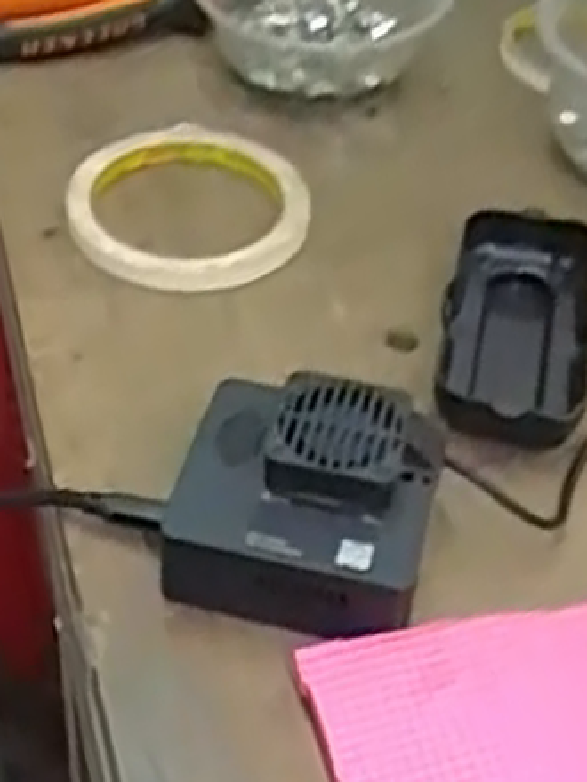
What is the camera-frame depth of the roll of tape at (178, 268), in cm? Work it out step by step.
Edges: (64, 208), (311, 208)
True span parallel to the image plane ~ 10.1 cm
Apparent span = 311 - 64 = 247 px
Focal length ~ 1390 px
Distance = focal length * true span / apparent span = 1390 * 10.1 / 247 = 56.8 cm
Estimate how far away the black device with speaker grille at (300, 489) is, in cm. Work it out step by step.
Edges: (163, 510), (431, 508)
True span parallel to the image plane ~ 8.4 cm
Apparent span = sqrt((431 - 163)**2 + (510 - 508)**2) = 268 px
Distance = focal length * true span / apparent span = 1390 * 8.4 / 268 = 43.6 cm
